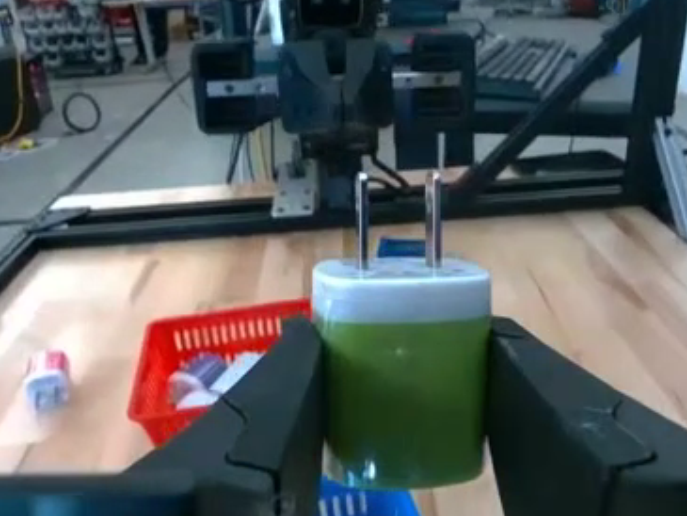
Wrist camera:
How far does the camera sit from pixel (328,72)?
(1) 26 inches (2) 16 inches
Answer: (2) 16 inches
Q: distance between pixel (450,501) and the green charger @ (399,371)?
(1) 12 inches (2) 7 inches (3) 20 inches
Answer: (1) 12 inches
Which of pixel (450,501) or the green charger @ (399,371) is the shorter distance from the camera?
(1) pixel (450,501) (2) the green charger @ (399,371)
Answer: (2) the green charger @ (399,371)
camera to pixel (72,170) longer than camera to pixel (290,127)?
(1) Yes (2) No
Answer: (1) Yes
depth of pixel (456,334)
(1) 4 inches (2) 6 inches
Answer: (1) 4 inches
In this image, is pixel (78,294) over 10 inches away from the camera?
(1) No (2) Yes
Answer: (2) Yes
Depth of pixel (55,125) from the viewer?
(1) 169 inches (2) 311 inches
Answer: (1) 169 inches
